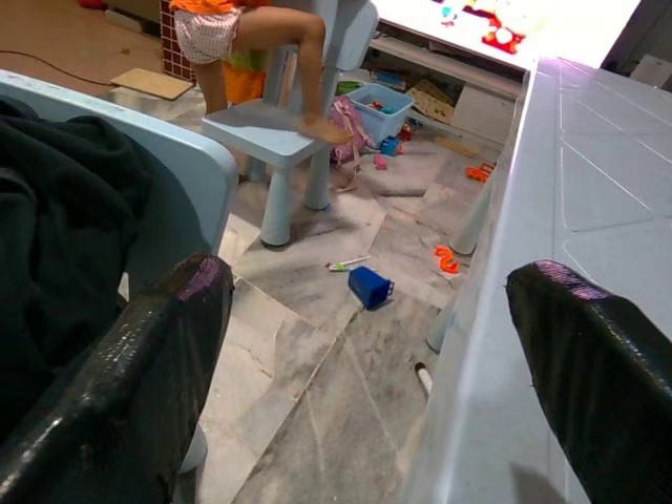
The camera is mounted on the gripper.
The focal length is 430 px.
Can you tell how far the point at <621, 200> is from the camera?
306 millimetres

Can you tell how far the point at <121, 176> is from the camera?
336 millimetres

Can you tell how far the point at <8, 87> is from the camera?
379 millimetres

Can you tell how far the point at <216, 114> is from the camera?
1172 millimetres

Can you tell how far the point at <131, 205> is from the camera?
339 millimetres

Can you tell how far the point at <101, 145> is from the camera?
340 millimetres

